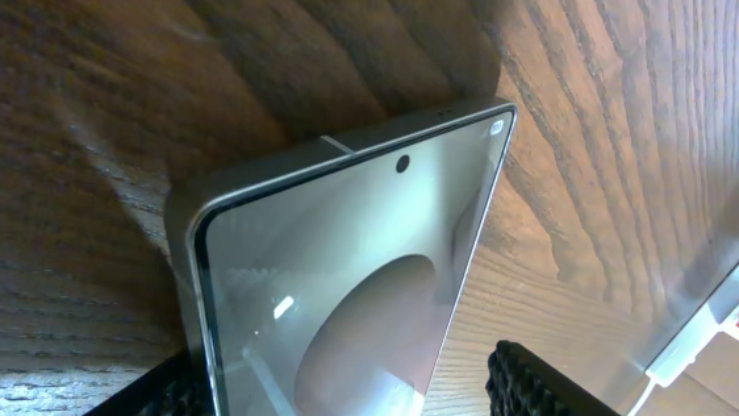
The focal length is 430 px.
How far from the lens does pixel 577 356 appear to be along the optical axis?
0.31 m

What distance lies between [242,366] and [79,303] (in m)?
0.03

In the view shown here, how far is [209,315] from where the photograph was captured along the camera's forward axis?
0.07m

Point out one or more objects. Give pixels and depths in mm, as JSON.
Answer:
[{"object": "phone", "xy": [353, 279], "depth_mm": 93}]

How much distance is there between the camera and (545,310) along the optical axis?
0.21 meters

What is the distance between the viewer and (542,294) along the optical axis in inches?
7.77

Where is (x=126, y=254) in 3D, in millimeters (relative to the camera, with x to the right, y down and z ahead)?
(-41, 8, 70)

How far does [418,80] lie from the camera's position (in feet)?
0.29

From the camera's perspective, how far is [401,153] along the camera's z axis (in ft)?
0.27

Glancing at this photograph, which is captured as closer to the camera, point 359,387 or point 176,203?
point 176,203

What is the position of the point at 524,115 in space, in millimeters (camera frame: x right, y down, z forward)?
(42, -25, 117)

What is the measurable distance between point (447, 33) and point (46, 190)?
0.247ft

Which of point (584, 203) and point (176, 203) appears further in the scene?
point (584, 203)

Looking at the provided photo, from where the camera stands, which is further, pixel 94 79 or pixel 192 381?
pixel 192 381

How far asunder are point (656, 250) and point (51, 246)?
0.32 metres

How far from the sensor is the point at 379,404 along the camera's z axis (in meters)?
0.14

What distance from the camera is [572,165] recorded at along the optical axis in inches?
5.85

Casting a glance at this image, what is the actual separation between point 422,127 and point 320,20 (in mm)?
28
